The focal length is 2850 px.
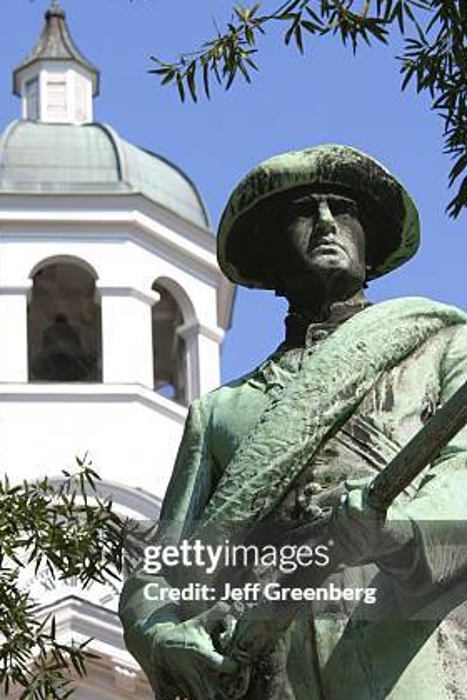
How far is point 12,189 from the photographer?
36700mm

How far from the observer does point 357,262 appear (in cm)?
642

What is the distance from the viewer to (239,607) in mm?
5840

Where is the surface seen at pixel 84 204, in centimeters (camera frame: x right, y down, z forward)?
(-190, -186, 3636)

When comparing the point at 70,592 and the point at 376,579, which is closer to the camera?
the point at 376,579

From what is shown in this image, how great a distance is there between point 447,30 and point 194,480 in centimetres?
411

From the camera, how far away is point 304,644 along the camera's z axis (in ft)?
19.0

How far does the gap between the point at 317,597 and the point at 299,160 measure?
1.10 metres

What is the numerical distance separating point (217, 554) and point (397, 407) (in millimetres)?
520

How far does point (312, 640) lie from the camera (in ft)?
18.9

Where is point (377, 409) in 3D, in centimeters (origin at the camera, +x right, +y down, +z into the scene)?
(31, 13, 613)

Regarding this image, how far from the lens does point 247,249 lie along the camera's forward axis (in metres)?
6.58

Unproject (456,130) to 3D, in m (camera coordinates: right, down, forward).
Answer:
(0.78, -0.77, 10.07)

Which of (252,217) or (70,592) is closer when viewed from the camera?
(252,217)

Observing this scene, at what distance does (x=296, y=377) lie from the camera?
618 centimetres

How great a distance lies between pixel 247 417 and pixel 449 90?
401 centimetres

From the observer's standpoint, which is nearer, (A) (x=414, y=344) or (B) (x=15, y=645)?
(A) (x=414, y=344)

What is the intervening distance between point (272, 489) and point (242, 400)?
398 mm

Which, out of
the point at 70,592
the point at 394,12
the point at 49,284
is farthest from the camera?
the point at 49,284

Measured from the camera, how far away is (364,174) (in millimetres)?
6410

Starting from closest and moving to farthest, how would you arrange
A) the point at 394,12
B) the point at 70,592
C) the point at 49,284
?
the point at 394,12 → the point at 70,592 → the point at 49,284

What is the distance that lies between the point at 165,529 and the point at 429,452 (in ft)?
2.64

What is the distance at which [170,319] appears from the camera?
37.1 metres
